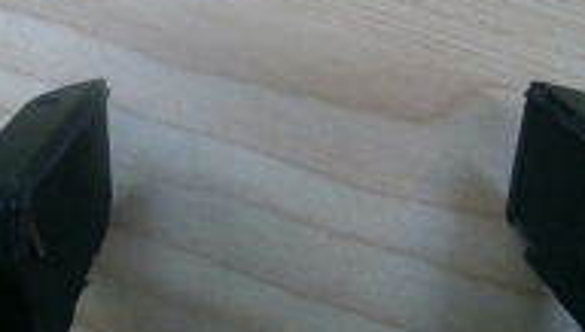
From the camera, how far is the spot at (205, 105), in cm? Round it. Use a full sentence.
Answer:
Looking through the camera, the spot at (205, 105) is about 12 cm away.
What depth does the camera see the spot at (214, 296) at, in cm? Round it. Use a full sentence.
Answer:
The range from the camera to the spot at (214, 296) is 10 cm.
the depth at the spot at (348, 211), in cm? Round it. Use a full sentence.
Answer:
From where the picture was taken, the spot at (348, 211) is about 11 cm away.
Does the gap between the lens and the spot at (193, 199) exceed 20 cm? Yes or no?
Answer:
No.
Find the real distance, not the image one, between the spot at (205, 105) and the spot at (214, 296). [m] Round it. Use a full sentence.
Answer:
A straight line from the spot at (205, 105) to the spot at (214, 296) would be 0.03 m long.
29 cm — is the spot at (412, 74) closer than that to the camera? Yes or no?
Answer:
Yes.
